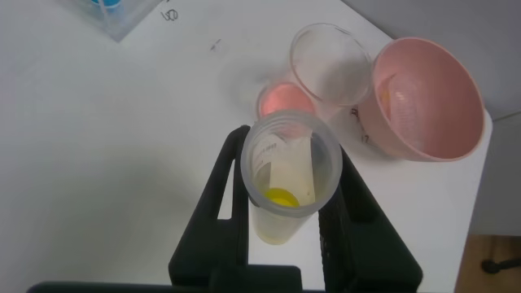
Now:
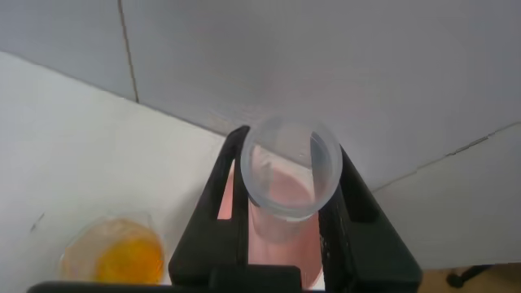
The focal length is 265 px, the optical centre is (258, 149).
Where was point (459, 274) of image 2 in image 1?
[497, 262]
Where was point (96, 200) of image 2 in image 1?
[257, 41]
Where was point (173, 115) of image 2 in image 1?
out of view
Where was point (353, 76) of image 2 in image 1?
out of view
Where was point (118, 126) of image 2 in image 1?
out of view
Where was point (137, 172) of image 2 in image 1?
[291, 27]
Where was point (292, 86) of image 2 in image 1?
out of view
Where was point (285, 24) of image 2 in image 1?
out of view
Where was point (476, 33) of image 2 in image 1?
out of view
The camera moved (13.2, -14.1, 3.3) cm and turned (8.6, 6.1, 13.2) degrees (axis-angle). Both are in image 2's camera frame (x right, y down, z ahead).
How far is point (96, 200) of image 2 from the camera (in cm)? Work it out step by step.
In image 1: (257, 41)
Lens distortion: small
With the camera's turn undone = (257, 41) rotated by (-8.6, -6.1, -13.2) degrees = (210, 90)
Parallax in x = 210 - 96 = 114 px
Pixels from centre = 210 - 258 = -48 px
Depth = (focal length · move right - pixels from centre · move ahead) / parallax = (265 · 13.2 - (-48) · 3.3) / 114 = (3498 - (-158.4)) / 114 = 3656.4 / 114 = 32.1 cm
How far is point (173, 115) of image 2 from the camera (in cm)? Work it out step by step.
In image 1: out of view, so can't triangulate
Estimated depth ≈ 39.9 cm
